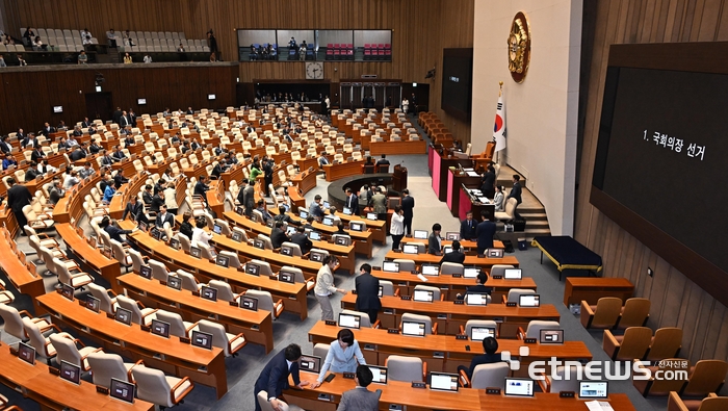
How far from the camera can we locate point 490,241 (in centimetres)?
1127

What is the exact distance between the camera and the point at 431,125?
28.2m

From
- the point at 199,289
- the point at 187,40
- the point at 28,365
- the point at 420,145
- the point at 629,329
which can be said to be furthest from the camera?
the point at 187,40

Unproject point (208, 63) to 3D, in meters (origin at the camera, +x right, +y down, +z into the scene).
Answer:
(-9.24, -8.40, 30.81)

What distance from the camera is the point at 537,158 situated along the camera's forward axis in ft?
46.1

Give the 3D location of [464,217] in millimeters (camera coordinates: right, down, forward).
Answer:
(2762, 343, 14273)

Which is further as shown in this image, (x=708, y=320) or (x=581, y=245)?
(x=581, y=245)

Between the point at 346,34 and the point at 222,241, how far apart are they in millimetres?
26764

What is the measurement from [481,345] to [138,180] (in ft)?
41.9

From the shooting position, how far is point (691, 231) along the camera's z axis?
288 inches

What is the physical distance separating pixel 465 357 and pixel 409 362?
48.7 inches

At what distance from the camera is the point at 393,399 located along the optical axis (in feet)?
18.4

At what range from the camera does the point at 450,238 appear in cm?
1129

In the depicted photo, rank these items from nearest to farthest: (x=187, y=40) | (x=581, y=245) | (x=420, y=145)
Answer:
(x=581, y=245) → (x=420, y=145) → (x=187, y=40)

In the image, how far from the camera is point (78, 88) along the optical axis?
24.3 meters

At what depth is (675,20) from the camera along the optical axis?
8219 mm

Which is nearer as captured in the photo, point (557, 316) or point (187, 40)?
point (557, 316)

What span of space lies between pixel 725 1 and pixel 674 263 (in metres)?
3.69

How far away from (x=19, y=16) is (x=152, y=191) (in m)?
17.6

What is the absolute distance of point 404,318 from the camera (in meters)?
7.27

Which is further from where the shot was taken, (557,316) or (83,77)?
(83,77)

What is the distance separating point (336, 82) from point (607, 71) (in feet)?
82.9

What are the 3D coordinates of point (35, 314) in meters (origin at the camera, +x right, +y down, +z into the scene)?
(-5.46, 1.82, 8.63)
